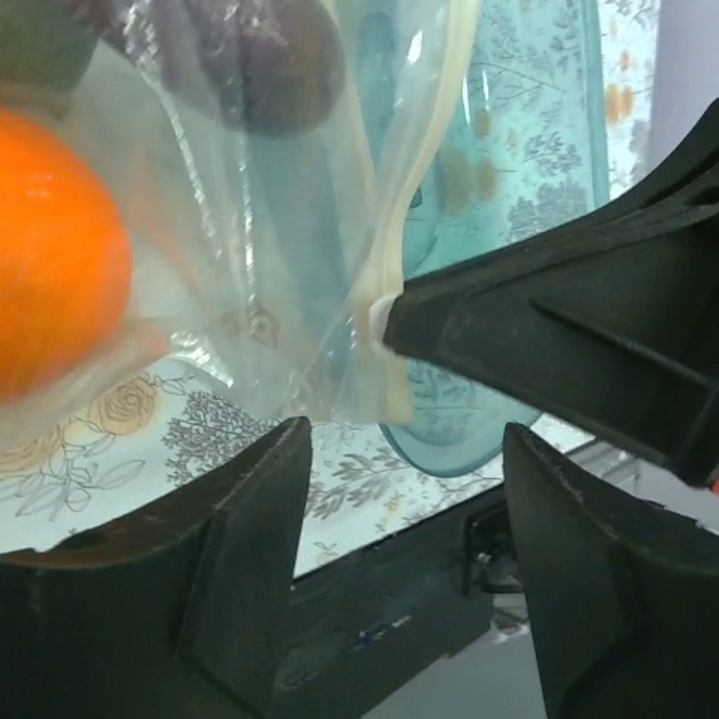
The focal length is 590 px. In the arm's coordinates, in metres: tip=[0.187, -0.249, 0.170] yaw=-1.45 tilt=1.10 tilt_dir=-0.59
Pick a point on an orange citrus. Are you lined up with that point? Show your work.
Orange citrus: pixel (38, 255)
Spot straight below the gripper: (388, 432)
Error right in the picture: about -0.061 m
Error up in the picture: about 0.045 m
Picture right, in the arm's axes = (cos(yaw), sin(yaw)) = (cos(-1.45), sin(-1.45)) = (0.121, -0.993)
Picture up, in the arm's axes = (-sin(yaw), cos(yaw)) = (0.993, 0.121)
Move = error right * picture right + error up * picture up = -0.061 * (0.121, -0.993) + 0.045 * (0.993, 0.121) = (0.037, 0.066) m
New position = tip + move = (0.187, -0.249) + (0.037, 0.066) = (0.224, -0.183) m
Length of the move = sqrt(0.037^2 + 0.066^2) = 0.076 m
Lined up (within 0.02 m)? 0.076 >= 0.02, so no
